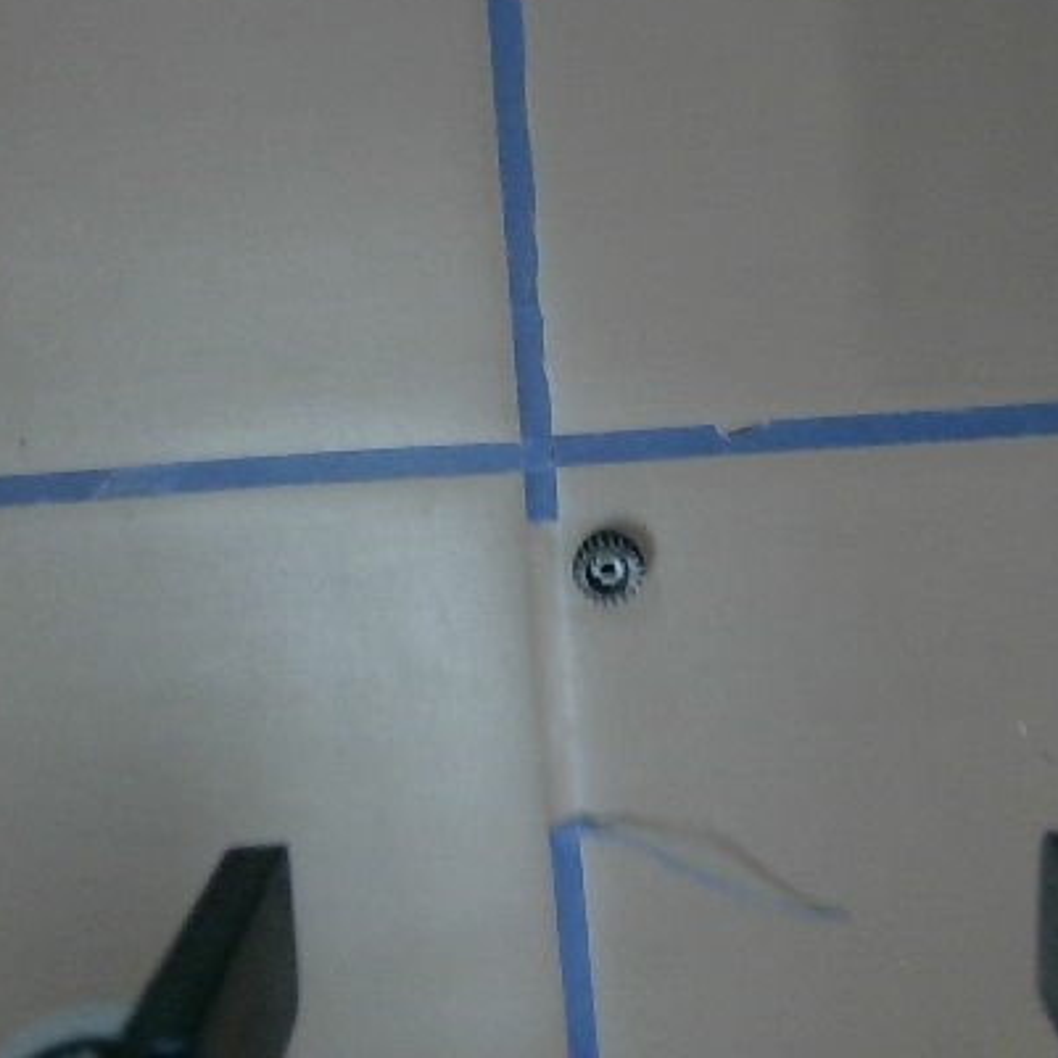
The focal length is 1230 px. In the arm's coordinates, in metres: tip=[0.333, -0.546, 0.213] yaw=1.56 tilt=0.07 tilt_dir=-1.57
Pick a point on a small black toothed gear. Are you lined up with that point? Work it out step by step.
Small black toothed gear: pixel (610, 568)
Spot straight below the gripper: (660, 531)
Gap right in the image ≈ -0.015 m
Gap up in the image ≈ -0.011 m
Image right, in the arm's axes = (cos(yaw), sin(yaw)) = (cos(1.56), sin(1.56)) = (0.011, 1.000)
Image up, in the arm's axes = (-sin(yaw), cos(yaw)) = (-1.000, 0.011)
Move = gap right × image right + gap up × image up = -0.015 × (0.011, 1.000) + (-0.011) × (-1.000, 0.011) = (0.011, -0.015) m
Goal = tip + move = (0.333, -0.546) + (0.011, -0.015) = (0.344, -0.561) m
Distance to move = √(0.011² + (-0.015)²) = 0.019 m
Lined up (within 0.02 m)? 0.019 < 0.02, so yes
